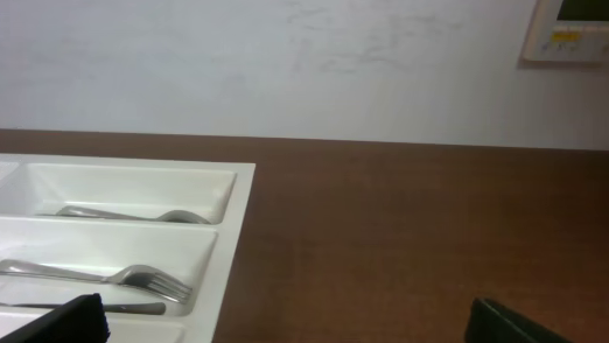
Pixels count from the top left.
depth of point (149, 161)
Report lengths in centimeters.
41.9 centimeters
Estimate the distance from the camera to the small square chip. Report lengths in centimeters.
can't see any small square chip
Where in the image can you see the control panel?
(595, 14)
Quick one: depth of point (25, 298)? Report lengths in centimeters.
29.6 centimeters
